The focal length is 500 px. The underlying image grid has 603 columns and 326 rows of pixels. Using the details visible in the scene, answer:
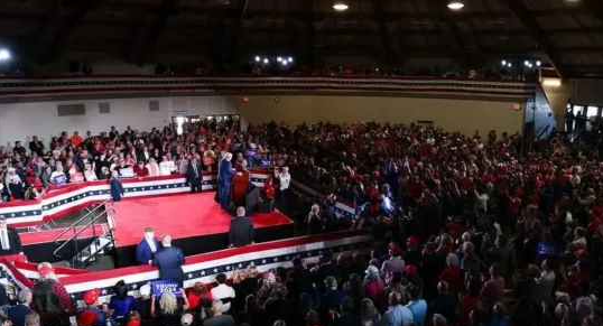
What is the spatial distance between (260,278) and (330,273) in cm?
129

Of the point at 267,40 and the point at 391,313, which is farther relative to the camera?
the point at 267,40

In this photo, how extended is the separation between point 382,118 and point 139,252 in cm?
2007

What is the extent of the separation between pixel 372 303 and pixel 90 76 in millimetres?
22207

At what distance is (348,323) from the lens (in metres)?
6.22

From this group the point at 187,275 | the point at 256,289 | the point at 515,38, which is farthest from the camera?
the point at 515,38

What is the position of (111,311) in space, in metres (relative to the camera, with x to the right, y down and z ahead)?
(-2.71, 2.15, 7.70)

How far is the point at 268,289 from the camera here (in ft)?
24.9

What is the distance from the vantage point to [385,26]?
1103 inches

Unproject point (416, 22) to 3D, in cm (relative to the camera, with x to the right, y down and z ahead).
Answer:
(636, -770, 2649)

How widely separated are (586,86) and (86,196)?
935 inches

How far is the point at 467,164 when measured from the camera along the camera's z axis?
48.5 ft

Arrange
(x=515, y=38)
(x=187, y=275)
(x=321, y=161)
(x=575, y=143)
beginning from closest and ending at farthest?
(x=187, y=275) → (x=321, y=161) → (x=575, y=143) → (x=515, y=38)

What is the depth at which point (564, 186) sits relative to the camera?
43.5ft

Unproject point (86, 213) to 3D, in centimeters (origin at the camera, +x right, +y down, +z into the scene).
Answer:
(-610, 143, 1527)

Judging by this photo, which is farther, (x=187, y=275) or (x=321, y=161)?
(x=321, y=161)

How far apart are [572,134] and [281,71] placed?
16.5m

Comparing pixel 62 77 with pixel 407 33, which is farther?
pixel 407 33

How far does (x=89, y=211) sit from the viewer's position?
15.4m

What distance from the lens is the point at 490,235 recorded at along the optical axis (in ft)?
31.8

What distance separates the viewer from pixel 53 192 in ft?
52.1

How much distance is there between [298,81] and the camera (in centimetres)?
2874

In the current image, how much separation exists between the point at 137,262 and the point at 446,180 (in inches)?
300
